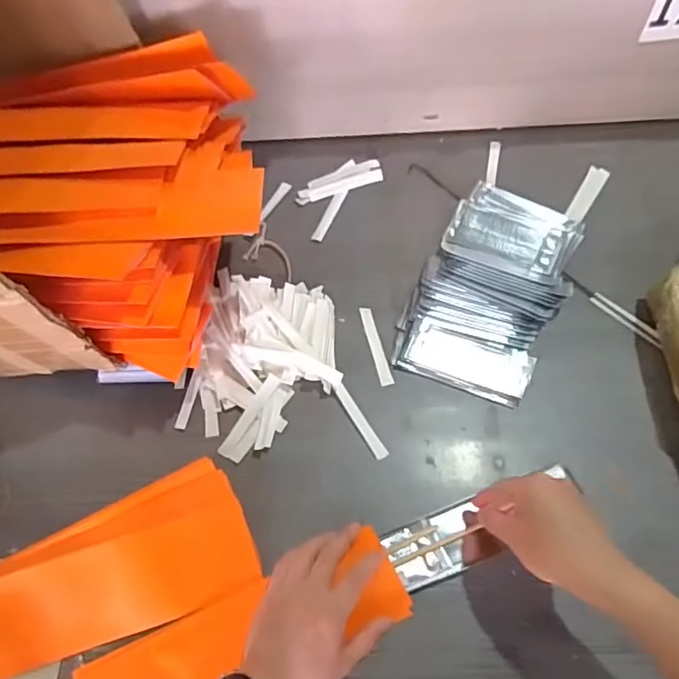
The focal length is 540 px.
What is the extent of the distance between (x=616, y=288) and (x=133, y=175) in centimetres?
48.6

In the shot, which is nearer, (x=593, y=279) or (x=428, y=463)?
(x=428, y=463)

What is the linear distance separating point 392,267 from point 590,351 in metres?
0.221

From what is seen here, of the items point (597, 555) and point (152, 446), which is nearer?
point (597, 555)

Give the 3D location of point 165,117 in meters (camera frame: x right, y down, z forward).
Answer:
(-0.158, -0.194, 0.512)

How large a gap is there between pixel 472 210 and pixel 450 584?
0.385m

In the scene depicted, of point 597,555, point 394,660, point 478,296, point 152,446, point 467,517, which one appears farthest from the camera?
point 478,296

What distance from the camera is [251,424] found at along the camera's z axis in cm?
51.1

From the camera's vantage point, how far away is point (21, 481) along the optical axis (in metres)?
0.482

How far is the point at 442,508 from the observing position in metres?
0.467

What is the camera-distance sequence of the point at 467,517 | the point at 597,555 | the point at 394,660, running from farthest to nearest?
the point at 467,517, the point at 394,660, the point at 597,555

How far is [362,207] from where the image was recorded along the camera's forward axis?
647 millimetres

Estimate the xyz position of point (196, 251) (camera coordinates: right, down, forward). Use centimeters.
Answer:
(-12.0, -6.9, 45.7)

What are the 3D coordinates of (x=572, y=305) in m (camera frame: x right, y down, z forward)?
(0.237, -0.030, 0.569)

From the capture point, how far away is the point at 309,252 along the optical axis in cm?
61.4

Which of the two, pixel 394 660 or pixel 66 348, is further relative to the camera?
pixel 66 348

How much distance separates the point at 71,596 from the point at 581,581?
0.383 metres

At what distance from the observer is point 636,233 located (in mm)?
617

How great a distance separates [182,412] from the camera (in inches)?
20.51

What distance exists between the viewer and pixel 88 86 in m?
0.497

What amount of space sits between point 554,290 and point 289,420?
0.297m

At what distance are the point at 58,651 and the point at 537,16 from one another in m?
0.737

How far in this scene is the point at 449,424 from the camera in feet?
1.698
